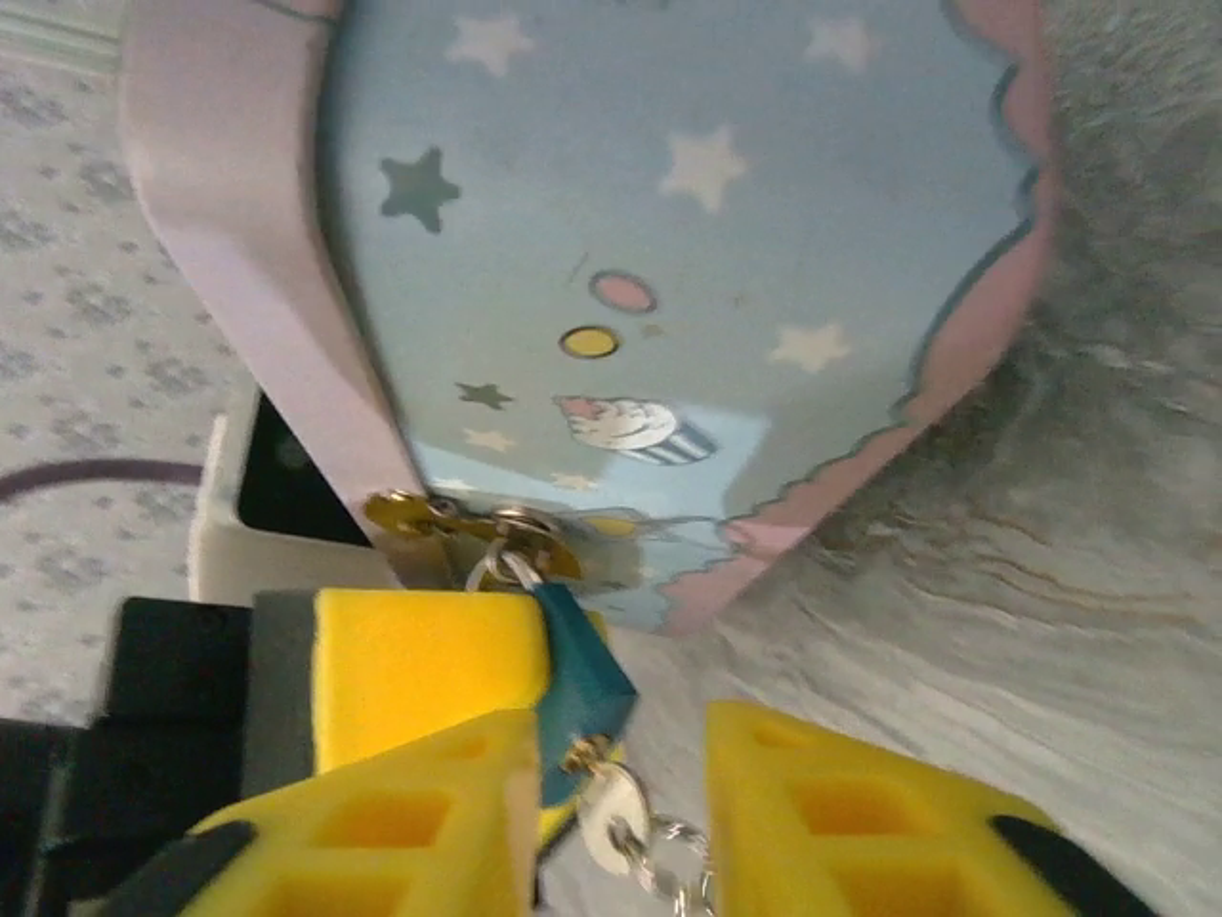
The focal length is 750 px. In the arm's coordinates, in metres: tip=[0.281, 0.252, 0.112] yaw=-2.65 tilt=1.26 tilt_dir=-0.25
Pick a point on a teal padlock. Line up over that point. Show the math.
Teal padlock: pixel (569, 669)
Going straight down, the gripper lands at: (1125, 705)
Error right in the picture ≈ -0.015 m
Error up in the picture ≈ 0.009 m
Picture right, in the arm's axes = (cos(yaw), sin(yaw)) = (cos(-2.65), sin(-2.65)) = (-0.882, -0.472)
Picture up, in the arm's axes = (-sin(yaw), cos(yaw)) = (0.472, -0.882)
Move = error right × picture right + error up × picture up = -0.015 × (-0.882, -0.472) + 0.009 × (0.472, -0.882) = (0.017, -0.001) m
Goal = tip + move = (0.281, 0.252) + (0.017, -0.001) = (0.298, 0.251) m
Length of the move = √(0.017² + (-0.001)²) = 0.017 m
Lined up to begin with (within 0.02 m)? 0.017 < 0.02, so yes
